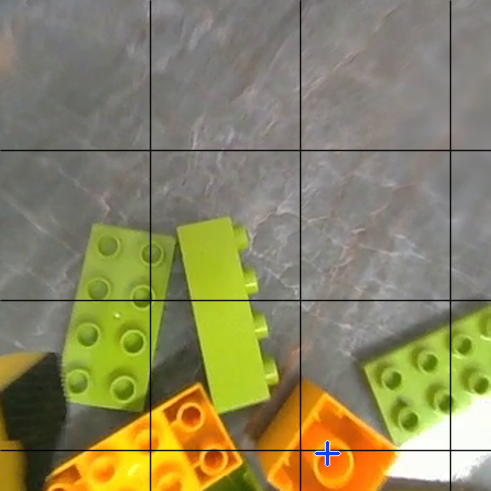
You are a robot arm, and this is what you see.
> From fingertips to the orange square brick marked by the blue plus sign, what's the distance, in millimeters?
Approx. 121 millimetres
